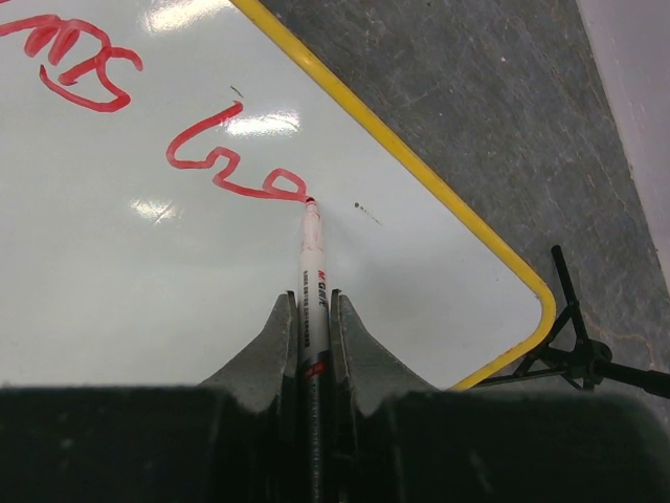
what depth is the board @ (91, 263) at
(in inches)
8.1 in

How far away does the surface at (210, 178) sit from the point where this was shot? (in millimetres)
181 mm

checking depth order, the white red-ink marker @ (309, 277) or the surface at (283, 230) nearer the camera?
the white red-ink marker @ (309, 277)

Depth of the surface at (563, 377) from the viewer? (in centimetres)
47.4 cm

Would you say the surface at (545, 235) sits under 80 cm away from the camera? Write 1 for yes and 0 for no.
1

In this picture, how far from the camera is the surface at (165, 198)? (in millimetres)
186 mm

